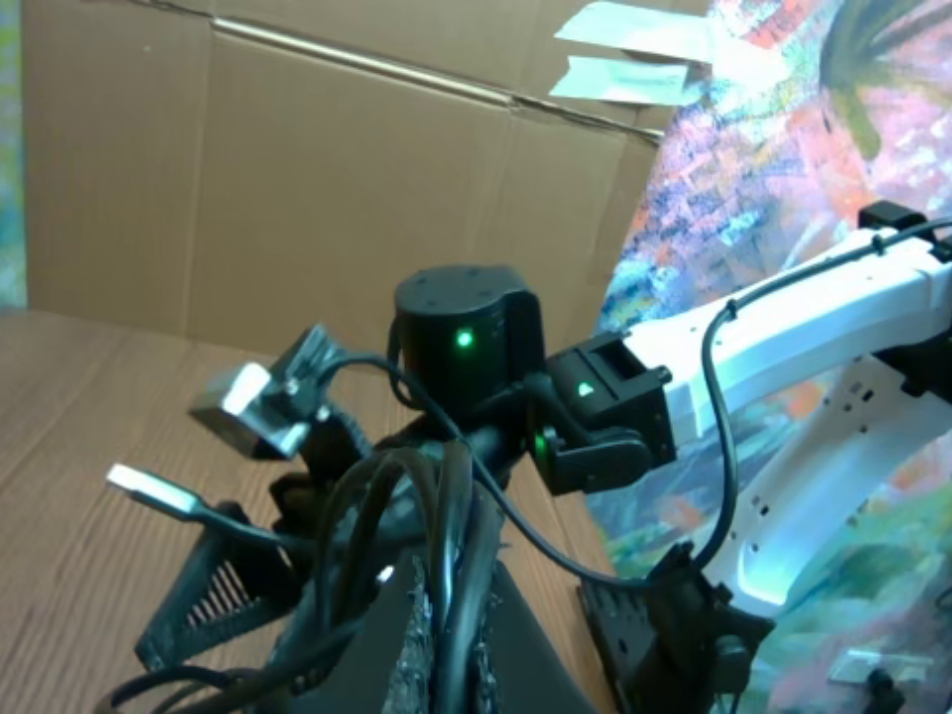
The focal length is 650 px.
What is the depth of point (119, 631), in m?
0.500
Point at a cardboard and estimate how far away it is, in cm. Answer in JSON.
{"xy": [294, 149], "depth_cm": 84.1}
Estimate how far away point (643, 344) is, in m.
0.367
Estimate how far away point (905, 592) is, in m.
1.369
